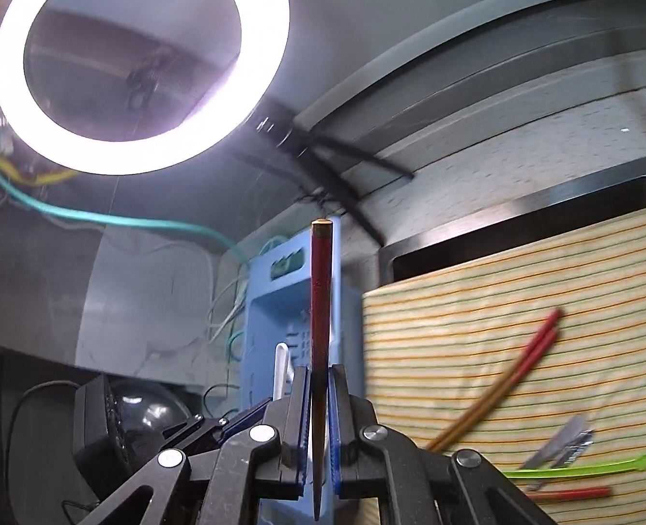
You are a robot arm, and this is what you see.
Pixel (528, 448) sits 6.0 inches from the camera.
Relative to pixel (435, 150), pixel (212, 350) is further back by 9.2 inches.
The distance from the camera to pixel (355, 102) is 14.1 inches.
